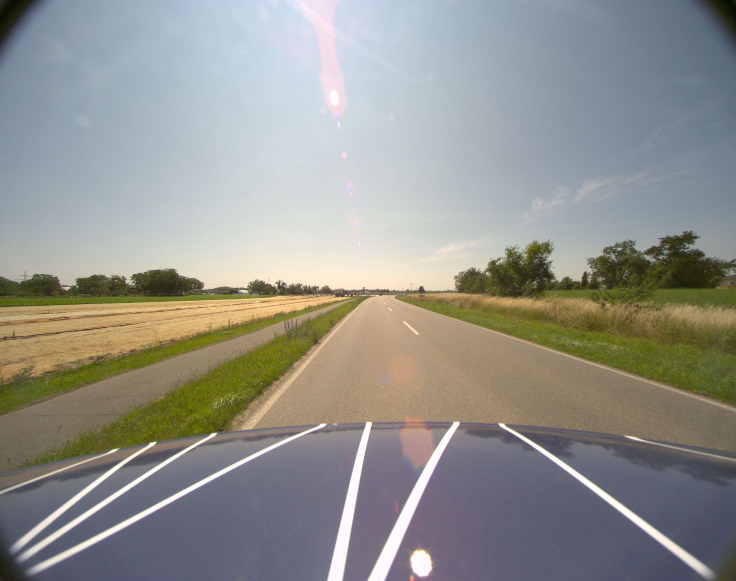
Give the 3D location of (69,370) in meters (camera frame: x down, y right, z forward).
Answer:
(2.35, -9.18, 7.92)

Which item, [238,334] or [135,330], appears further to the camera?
[135,330]

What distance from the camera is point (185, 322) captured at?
1953cm

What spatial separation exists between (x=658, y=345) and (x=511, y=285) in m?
17.0

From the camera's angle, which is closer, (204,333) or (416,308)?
(204,333)

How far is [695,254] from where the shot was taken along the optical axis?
167 feet

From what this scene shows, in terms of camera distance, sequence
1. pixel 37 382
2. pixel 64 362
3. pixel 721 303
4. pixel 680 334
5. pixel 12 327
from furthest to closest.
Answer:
pixel 12 327 > pixel 721 303 > pixel 64 362 > pixel 680 334 > pixel 37 382

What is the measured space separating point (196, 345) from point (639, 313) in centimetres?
1780

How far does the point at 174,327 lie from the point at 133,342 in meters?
6.33

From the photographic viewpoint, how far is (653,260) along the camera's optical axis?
2203 inches

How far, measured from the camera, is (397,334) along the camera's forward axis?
9.83 metres

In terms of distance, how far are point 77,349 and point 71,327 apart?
11.4 m

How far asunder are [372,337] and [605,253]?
3654 inches

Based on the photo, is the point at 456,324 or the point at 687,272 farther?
the point at 687,272

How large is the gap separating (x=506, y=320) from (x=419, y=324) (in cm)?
475

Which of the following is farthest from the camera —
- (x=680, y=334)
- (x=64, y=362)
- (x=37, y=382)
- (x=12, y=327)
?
(x=12, y=327)

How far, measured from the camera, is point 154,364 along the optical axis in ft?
25.1

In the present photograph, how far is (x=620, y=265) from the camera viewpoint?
68741 millimetres

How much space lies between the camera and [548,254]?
2280 centimetres

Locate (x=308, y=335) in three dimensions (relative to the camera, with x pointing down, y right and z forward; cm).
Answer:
(143, -210, 889)

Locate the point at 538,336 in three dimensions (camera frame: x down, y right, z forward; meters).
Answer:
(1.49, 5.88, 9.02)

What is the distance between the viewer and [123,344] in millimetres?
11193

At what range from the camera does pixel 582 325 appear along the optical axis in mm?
10474
